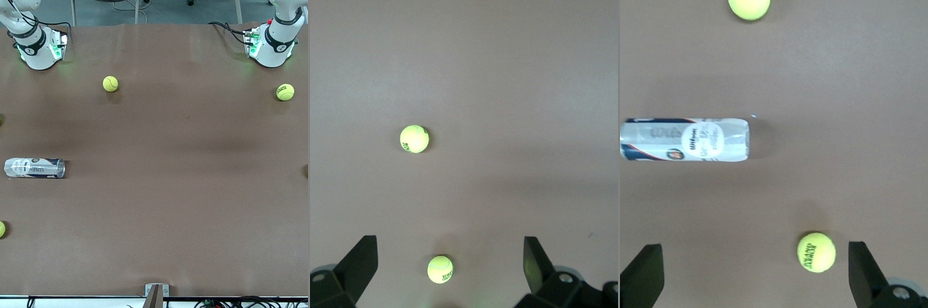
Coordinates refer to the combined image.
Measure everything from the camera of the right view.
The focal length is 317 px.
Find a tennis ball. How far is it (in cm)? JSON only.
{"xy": [816, 252], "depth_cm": 55.3}
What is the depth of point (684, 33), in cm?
55.9
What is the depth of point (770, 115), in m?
0.578
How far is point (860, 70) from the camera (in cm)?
56.1
